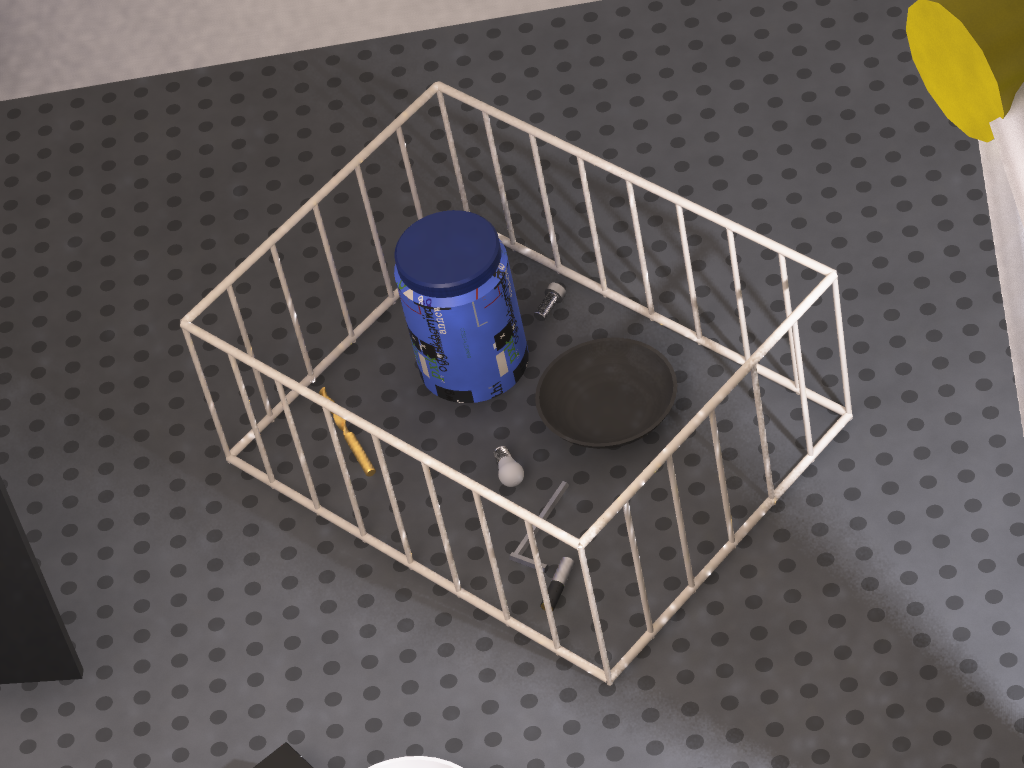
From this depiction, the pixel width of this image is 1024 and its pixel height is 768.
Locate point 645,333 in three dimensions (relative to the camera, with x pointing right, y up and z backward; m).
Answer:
(0.103, 0.039, -2.446)

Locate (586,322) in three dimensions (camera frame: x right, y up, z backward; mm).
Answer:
(58, 48, -2463)

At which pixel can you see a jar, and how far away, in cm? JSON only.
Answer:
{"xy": [460, 306], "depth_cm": 233.7}

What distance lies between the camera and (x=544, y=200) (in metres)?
2.438

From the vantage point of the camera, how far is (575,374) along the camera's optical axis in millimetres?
2414

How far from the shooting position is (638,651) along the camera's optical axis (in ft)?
7.353

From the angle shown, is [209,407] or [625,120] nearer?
[209,407]

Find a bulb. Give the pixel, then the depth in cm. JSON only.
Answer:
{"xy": [508, 467], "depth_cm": 235.3}

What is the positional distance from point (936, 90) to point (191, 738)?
88.7 centimetres

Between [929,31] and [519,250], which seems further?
[519,250]

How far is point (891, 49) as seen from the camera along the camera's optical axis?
2.611 m

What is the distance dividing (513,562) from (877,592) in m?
0.268

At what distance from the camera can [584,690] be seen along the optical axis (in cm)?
223.3

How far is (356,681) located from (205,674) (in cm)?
11.4

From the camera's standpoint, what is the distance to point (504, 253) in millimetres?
2362

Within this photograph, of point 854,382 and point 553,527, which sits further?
point 854,382

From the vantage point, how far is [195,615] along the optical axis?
233.0 centimetres

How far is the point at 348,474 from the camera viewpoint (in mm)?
2294

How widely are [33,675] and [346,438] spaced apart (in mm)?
343
